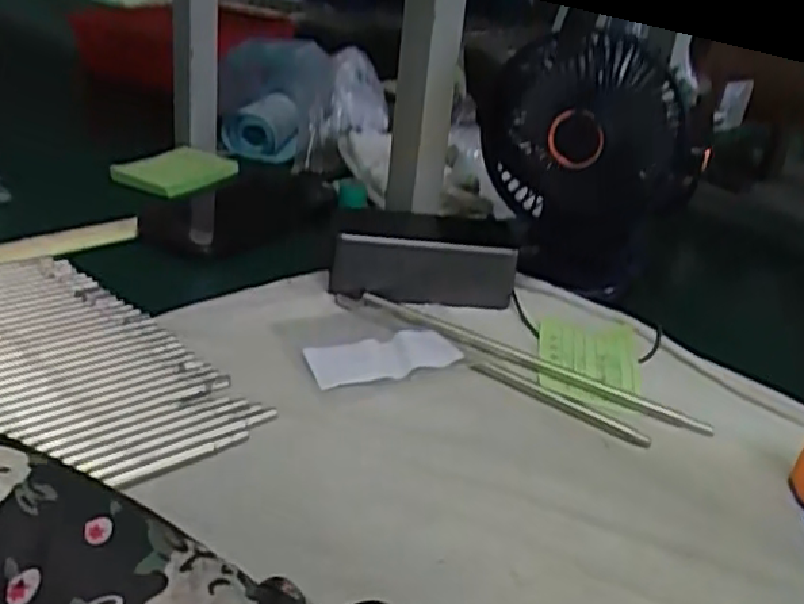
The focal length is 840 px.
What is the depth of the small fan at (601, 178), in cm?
61.0
